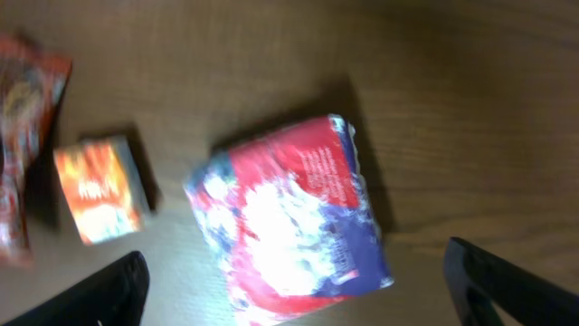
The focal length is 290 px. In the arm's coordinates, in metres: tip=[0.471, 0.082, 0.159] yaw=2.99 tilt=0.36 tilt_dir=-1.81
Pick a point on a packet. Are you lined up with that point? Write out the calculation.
Packet: at (276, 191)
Spot straight below the gripper: (282, 202)
Error right in the picture ≈ -0.004 m
Error up in the picture ≈ 0.006 m
Picture right, in the arm's axes = (cos(yaw), sin(yaw)) = (cos(2.99), sin(2.99)) = (-0.989, 0.151)
Picture up, in the arm's axes = (-sin(yaw), cos(yaw)) = (-0.151, -0.989)
Move = error right * picture right + error up * picture up = -0.004 * (-0.989, 0.151) + 0.006 * (-0.151, -0.989) = (0.003, -0.007) m
Target = tip + move = (0.471, 0.082) + (0.003, -0.007) = (0.474, 0.075) m
Distance to move = sqrt(0.003^2 + (-0.007)^2) = 0.008 m
Lined up (within 0.02 m)? 0.008 < 0.02, so yes
